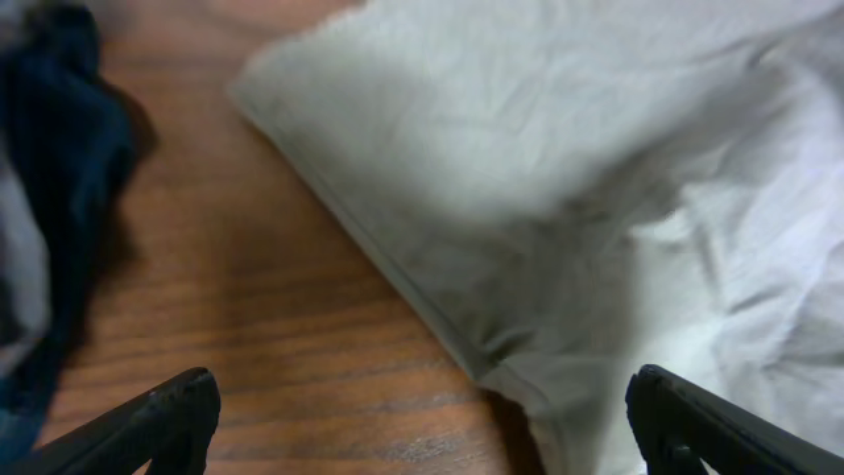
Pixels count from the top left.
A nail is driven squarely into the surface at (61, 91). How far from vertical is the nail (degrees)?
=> 29
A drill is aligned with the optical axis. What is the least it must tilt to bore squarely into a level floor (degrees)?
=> 19
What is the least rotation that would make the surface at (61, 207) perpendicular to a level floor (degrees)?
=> 68
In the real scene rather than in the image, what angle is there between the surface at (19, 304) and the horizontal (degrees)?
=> 12
